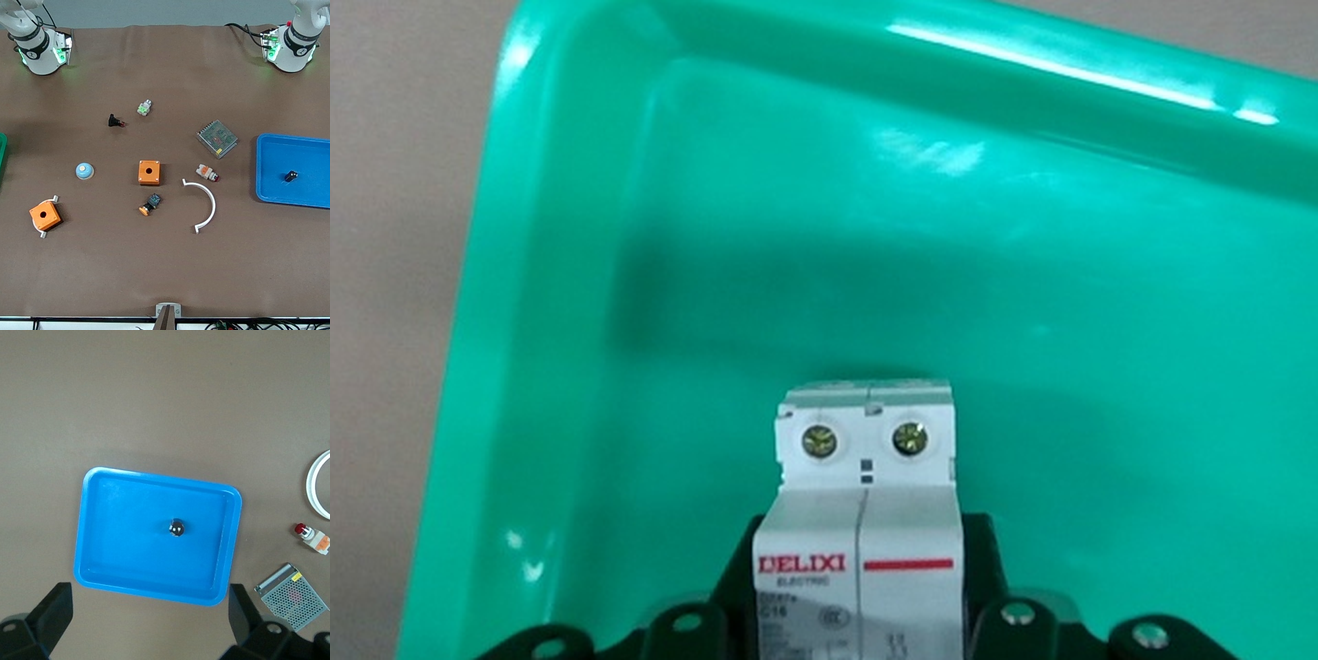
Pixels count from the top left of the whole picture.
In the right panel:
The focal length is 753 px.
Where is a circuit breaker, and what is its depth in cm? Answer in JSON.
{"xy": [868, 550], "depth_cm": 12.9}
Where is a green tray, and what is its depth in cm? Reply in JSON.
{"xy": [1169, 393], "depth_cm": 20.2}
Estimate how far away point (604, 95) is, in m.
0.18
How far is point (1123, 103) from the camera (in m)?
0.17
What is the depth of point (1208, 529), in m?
0.21
